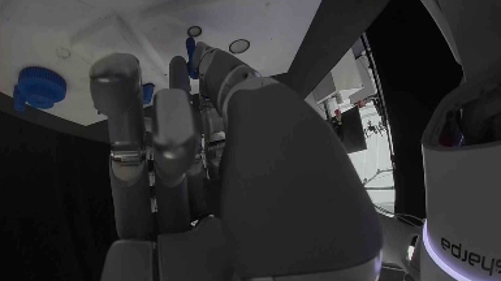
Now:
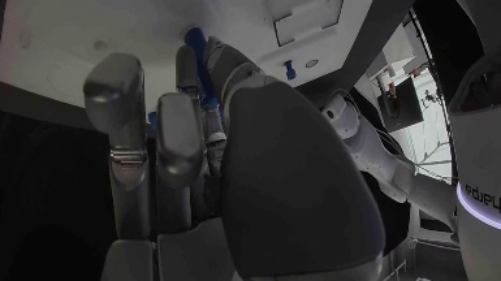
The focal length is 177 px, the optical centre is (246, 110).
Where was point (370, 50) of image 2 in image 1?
[326, 54]
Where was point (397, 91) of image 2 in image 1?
[342, 118]
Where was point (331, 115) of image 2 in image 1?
hidden
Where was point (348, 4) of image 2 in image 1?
out of view
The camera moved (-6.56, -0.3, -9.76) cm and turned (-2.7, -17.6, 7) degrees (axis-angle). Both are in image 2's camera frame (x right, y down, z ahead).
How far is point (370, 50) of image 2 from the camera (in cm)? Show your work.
Match in image 1: (326, 54)
Lens distortion: too large to triangulate
Depth by eye ≈ 30.9 cm
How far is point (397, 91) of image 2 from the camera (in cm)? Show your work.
Match in image 1: (342, 118)
Lens distortion: too large to triangulate
Depth by eye ≈ 137.6 cm
